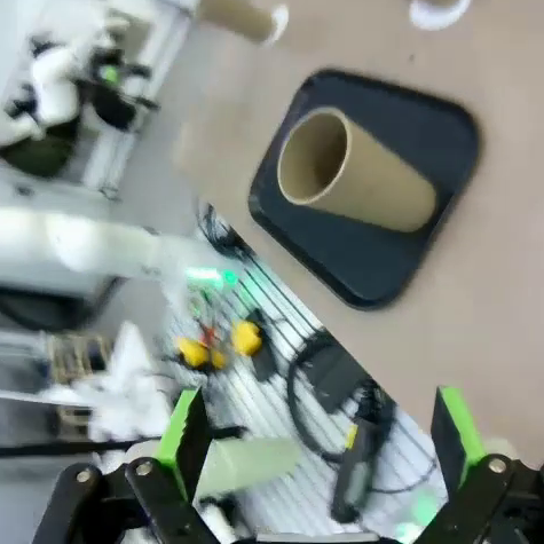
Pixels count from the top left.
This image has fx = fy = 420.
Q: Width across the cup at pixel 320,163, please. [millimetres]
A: 76mm
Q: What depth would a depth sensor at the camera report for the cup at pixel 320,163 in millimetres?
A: 394mm
